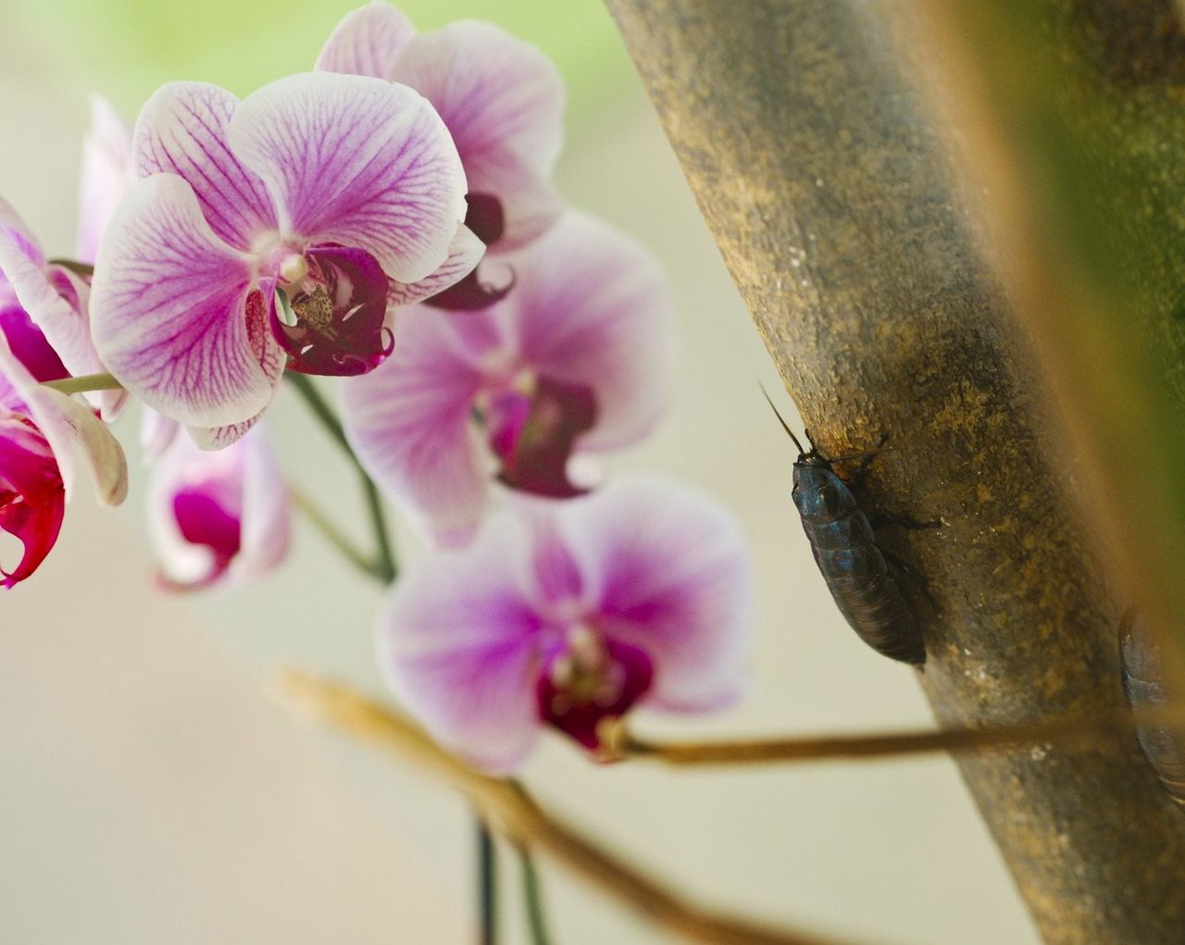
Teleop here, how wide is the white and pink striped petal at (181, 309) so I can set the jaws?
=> 3.3 cm
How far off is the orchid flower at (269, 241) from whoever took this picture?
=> 36.7 cm
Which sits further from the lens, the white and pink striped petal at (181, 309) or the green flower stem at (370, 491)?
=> the green flower stem
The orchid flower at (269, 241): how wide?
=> 8.0 cm
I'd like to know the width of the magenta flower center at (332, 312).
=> 2.3 cm
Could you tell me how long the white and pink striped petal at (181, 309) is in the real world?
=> 4.9 cm
